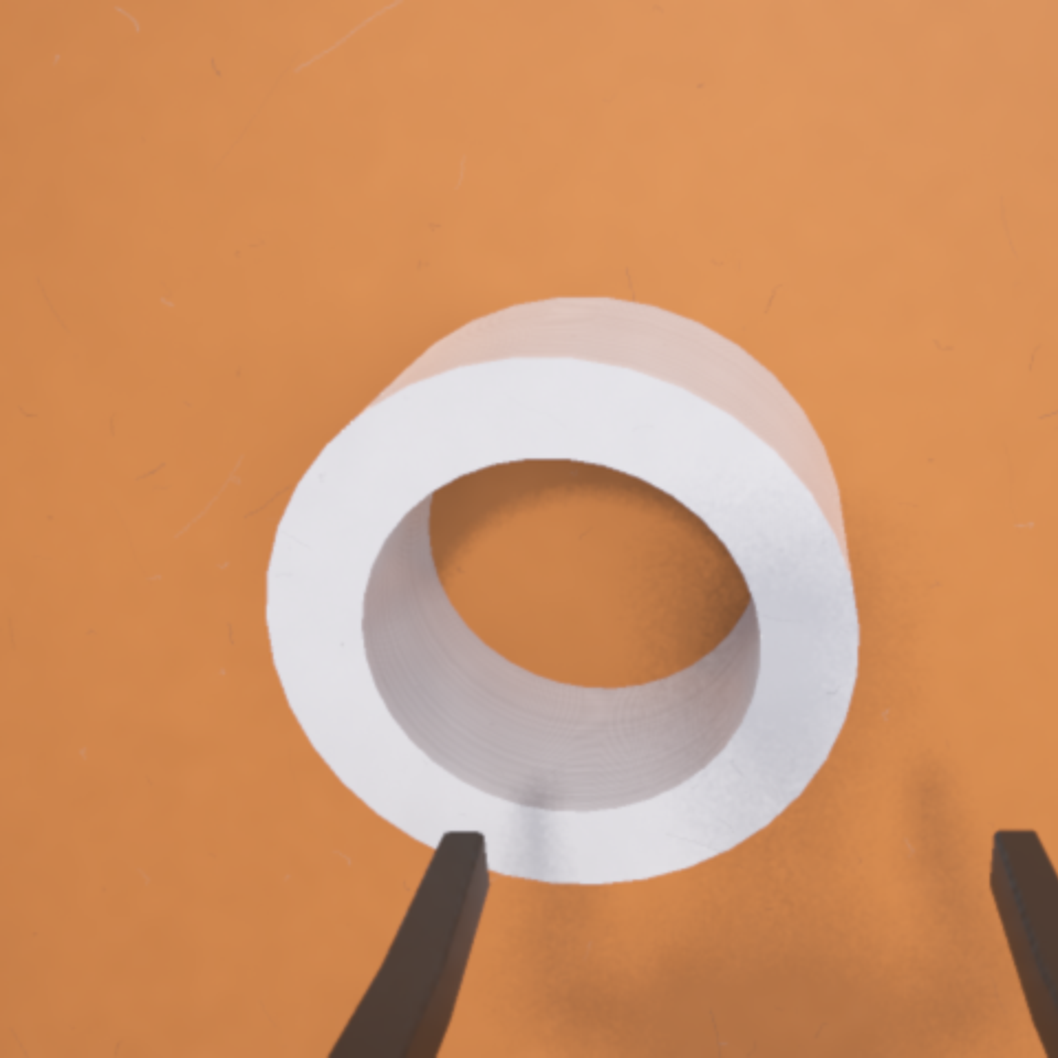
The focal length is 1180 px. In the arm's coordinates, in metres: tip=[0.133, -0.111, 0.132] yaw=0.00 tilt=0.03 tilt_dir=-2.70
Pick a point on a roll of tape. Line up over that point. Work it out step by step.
Roll of tape: pixel (519, 728)
Where the gripper would land: (748, 577)
Gap right in the picture ≈ -0.050 m
Gap up in the picture ≈ -0.026 m
Picture right, in the arm's axes = (cos(yaw), sin(yaw)) = (cos(0.00), sin(0.00)) = (1.000, 0.000)
Picture up, in the arm's axes = (-sin(yaw), cos(yaw)) = (0.000, 1.000)
Move = gap right · picture right + gap up · picture up = -0.050 · (1.000, 0.000) + (-0.026) · (0.000, 1.000) = (-0.050, -0.026) m
Target = tip + move = (0.133, -0.111) + (-0.050, -0.026) = (0.083, -0.137) m
Length of the move = √((-0.050)² + (-0.026)²) = 0.056 m
Lined up already (within 0.02 m)? 0.056 ≥ 0.02, so no
